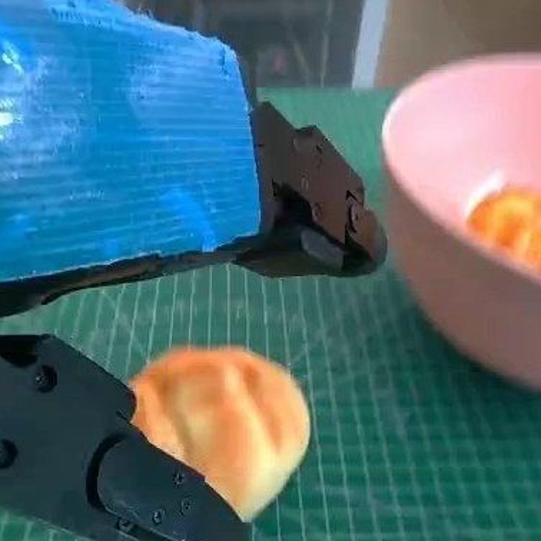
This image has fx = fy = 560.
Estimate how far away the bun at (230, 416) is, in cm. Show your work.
Real span ≈ 6.7 cm
Opposite edges: (159, 356), (294, 470)
Span in the image = √((294 - 159)² + (470 - 356)²) = 177 px
Depth = focal length × real span / span in the image = 560 × 6.7 / 177 = 21.2 cm
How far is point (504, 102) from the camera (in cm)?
28.3
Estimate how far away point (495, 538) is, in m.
0.22
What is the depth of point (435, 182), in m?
0.28
